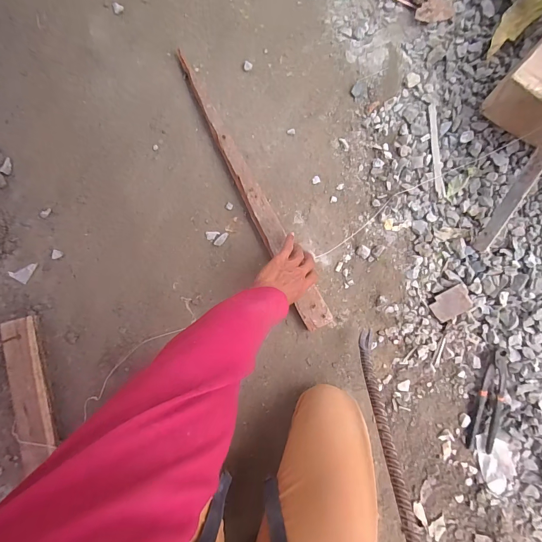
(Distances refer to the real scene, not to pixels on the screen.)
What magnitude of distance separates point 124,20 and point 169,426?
0.80 meters

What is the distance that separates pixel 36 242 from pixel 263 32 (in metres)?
0.64

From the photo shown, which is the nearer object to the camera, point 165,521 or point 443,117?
point 165,521

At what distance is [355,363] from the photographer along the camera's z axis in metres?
0.70

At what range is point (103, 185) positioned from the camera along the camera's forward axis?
26.52 inches

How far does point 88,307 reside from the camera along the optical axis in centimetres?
67.3

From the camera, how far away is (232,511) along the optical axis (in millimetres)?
638

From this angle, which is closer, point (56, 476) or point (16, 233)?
point (56, 476)

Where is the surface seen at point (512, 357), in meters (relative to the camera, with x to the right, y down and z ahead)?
(0.488, 0.174, 0.669)

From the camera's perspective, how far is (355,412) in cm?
58.8

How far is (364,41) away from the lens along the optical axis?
69.2 centimetres

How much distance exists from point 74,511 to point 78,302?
24.24 inches

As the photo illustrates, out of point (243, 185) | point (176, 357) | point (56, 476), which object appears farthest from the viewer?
point (243, 185)

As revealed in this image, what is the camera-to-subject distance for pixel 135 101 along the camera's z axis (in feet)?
2.21

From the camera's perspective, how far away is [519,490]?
692 mm

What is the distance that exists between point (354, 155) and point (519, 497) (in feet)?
2.62

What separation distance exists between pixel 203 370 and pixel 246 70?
0.65 metres

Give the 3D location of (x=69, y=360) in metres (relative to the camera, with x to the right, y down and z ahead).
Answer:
(-0.406, 0.181, 0.666)

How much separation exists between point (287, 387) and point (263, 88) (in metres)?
0.62

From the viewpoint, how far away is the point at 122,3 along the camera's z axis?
0.67 m

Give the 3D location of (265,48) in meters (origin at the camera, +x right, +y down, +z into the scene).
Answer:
(-0.011, -0.467, 0.693)

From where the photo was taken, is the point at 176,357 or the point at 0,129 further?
the point at 0,129

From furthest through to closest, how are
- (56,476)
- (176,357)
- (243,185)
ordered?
(243,185)
(176,357)
(56,476)
